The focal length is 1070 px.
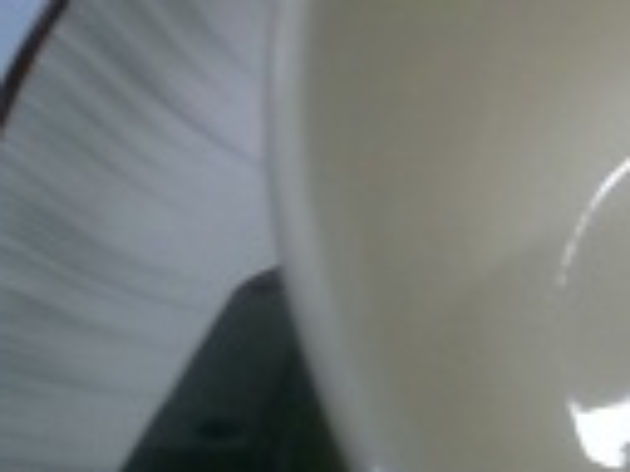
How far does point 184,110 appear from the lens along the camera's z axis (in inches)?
5.23

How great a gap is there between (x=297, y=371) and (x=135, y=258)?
5.0cm

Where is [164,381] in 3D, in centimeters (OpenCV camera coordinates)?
(-1.7, 1.7, 12.5)

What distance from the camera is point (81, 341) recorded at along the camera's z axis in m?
0.12

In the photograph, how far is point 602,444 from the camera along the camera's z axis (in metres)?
0.12

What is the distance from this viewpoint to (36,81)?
0.12 m

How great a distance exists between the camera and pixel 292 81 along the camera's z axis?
2.85 inches

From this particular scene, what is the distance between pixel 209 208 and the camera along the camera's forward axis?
133 millimetres

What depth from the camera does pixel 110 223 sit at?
124mm

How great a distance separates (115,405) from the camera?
119 mm

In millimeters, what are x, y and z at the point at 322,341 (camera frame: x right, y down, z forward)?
(1, 5, 54)

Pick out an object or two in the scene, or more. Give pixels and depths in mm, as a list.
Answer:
- plate [86,218]: 122 mm
